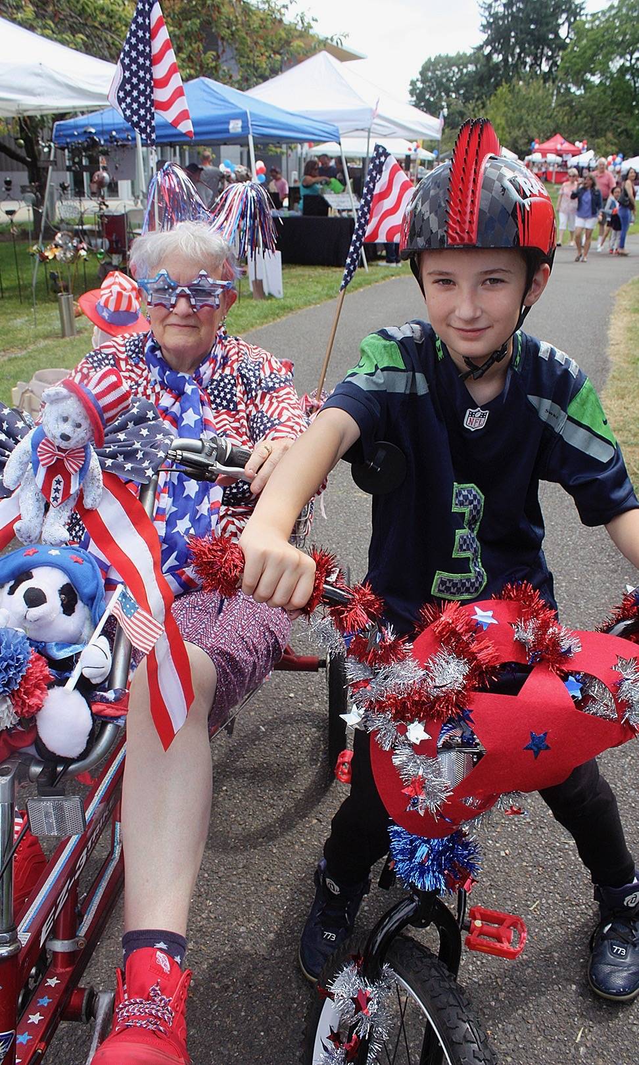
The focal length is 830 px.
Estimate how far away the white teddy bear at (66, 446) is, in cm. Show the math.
Edges: (106, 368), (50, 545)
True size ~ 34.9 cm
Size in pixels = sqrt((106 - 50)**2 + (545 - 368)**2) = 186 px
Depth = focal length * true size / size in pixels = 830 * 34.9 / 186 = 155.7 cm
